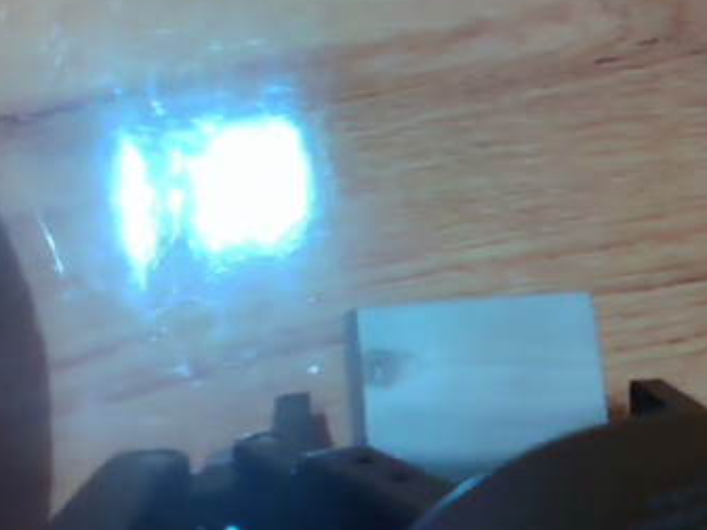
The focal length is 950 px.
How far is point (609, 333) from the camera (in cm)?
24.9
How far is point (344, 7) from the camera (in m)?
0.259
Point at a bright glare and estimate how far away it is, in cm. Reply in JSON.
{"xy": [251, 167], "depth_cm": 25.2}
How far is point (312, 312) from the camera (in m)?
0.247
